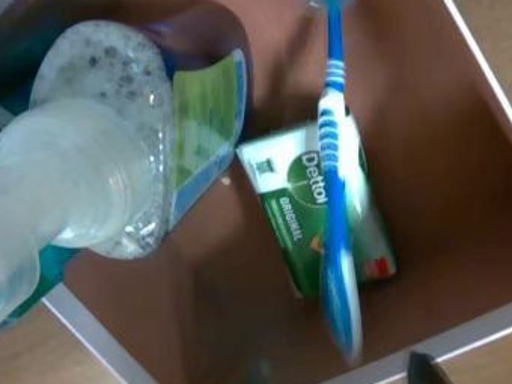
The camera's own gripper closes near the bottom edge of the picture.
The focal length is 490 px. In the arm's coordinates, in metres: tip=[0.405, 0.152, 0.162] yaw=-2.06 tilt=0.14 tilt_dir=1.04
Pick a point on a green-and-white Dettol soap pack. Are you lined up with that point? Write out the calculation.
Green-and-white Dettol soap pack: at (277, 157)
Going straight down, the gripper lands at: (373, 136)
Error right in the picture ≈ -0.043 m
Error up in the picture ≈ -0.005 m
Picture right, in the arm's axes = (cos(yaw), sin(yaw)) = (cos(-2.06), sin(-2.06)) = (-0.470, -0.883)
Picture up, in the arm's axes = (-sin(yaw), cos(yaw)) = (0.883, -0.470)
Move = error right × picture right + error up × picture up = -0.043 × (-0.470, -0.883) + (-0.005) × (0.883, -0.470) = (0.016, 0.040) m
Goal = tip + move = (0.405, 0.152) + (0.016, 0.040) = (0.421, 0.192) m
Distance to move = √(0.016² + 0.040²) = 0.043 m
Lined up (within 0.02 m)? 0.043 ≥ 0.02, so no
